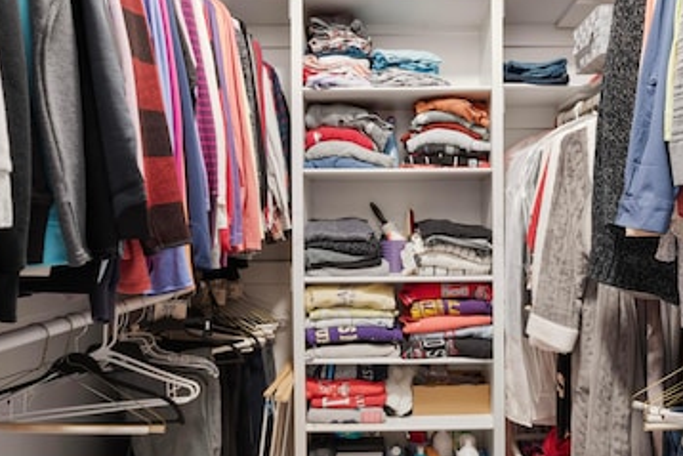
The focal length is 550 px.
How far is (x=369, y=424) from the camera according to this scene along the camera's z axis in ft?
6.47

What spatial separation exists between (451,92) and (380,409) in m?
1.20

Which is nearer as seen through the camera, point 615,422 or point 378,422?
point 615,422

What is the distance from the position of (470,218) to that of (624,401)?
1.07 metres

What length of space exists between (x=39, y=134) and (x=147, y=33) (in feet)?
0.96

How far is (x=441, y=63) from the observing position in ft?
7.52

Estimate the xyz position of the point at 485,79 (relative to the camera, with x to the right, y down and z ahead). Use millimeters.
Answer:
(569, -581, 2091)

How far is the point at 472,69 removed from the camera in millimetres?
2300

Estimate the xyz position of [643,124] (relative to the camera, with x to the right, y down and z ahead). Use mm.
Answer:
(539, -183, 923)

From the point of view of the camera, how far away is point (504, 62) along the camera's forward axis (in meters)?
2.10

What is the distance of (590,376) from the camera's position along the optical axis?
1.40m

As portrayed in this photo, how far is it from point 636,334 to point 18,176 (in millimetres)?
1375

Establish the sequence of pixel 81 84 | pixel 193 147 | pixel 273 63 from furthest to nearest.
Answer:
pixel 273 63 → pixel 193 147 → pixel 81 84

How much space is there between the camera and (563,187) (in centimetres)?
150

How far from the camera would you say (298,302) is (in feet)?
6.52

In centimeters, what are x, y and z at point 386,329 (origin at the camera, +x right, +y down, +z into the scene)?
(17, 36, 197)

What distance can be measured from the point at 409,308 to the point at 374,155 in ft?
1.93

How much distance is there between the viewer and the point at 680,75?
82 cm

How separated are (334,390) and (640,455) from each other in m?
1.03

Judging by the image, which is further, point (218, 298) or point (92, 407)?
point (218, 298)

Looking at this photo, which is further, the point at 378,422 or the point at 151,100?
the point at 378,422

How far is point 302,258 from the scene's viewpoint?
6.56 feet

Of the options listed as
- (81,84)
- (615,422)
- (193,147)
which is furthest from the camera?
(615,422)
